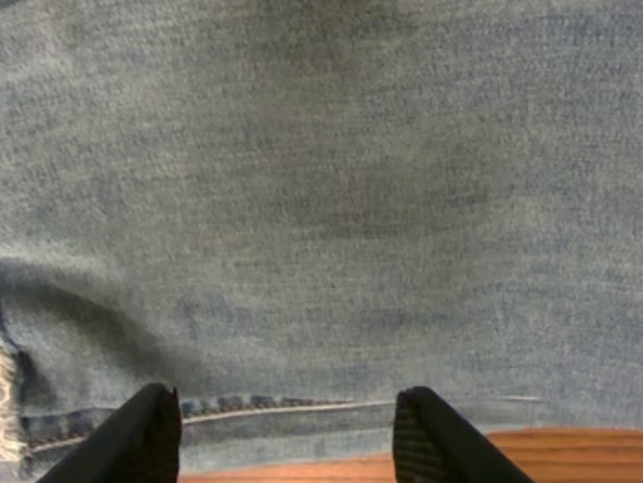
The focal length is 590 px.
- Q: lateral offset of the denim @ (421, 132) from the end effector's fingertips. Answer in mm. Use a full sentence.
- Compared with the fingertips, the denim @ (421, 132) sits off to the side by 40 mm right.
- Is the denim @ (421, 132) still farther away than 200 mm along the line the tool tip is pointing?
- No
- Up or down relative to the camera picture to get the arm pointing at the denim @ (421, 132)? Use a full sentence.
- To point right at the denim @ (421, 132), the image-frame shift for the gripper is up.
